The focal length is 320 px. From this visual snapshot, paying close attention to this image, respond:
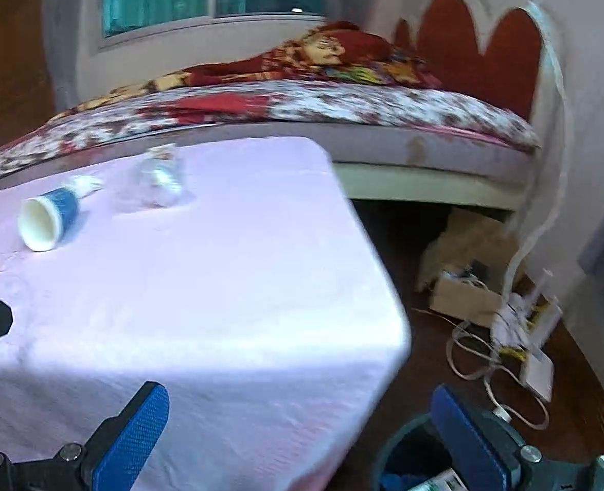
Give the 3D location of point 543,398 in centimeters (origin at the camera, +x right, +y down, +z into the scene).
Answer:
(61.7, 35.5, 55.3)

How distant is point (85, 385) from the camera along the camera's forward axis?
7.42 inches

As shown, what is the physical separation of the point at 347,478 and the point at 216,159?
0.628 meters

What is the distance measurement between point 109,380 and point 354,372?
184 mm

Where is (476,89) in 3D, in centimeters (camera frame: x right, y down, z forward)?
(67.5, -64.3, 99.9)

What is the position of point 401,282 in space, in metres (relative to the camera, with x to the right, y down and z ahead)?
(0.311, 0.109, 0.949)

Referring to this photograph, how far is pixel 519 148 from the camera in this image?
0.751 metres

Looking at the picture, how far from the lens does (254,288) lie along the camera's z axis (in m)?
0.244

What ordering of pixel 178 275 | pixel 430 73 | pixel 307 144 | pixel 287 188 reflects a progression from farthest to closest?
pixel 430 73 → pixel 307 144 → pixel 287 188 → pixel 178 275

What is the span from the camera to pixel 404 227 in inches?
48.26

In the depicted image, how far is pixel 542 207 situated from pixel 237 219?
0.968m

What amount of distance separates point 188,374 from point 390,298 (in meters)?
0.159

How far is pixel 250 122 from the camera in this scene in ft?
2.202

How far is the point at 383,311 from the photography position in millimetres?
222

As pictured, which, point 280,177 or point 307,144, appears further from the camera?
point 307,144

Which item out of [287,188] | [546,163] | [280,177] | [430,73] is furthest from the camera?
[430,73]

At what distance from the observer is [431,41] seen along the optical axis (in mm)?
1274

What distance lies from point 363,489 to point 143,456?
1.803ft

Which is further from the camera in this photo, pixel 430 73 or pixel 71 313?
pixel 430 73

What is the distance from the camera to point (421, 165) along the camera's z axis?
77.1cm

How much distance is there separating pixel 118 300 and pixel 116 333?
0.039 m

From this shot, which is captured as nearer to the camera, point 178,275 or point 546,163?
point 178,275

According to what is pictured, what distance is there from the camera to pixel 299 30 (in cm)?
176.6
